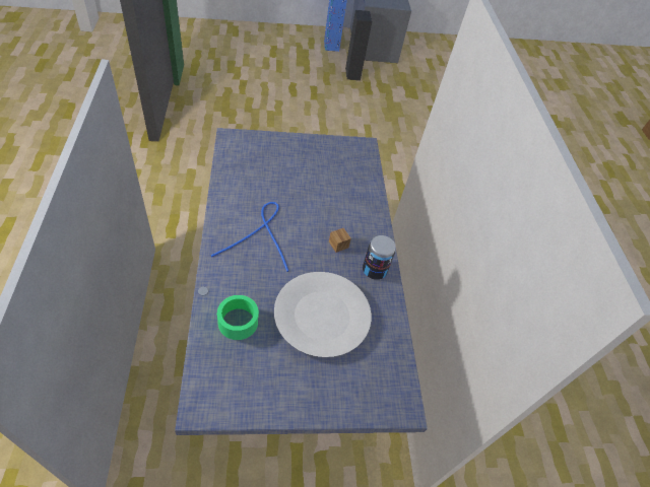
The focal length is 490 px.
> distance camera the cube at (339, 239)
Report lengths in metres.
1.35
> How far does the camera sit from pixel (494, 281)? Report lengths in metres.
1.15
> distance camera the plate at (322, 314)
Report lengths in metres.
1.24
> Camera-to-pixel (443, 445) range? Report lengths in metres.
1.43
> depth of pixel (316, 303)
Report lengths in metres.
1.25
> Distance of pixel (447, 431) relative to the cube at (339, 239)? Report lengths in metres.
0.64
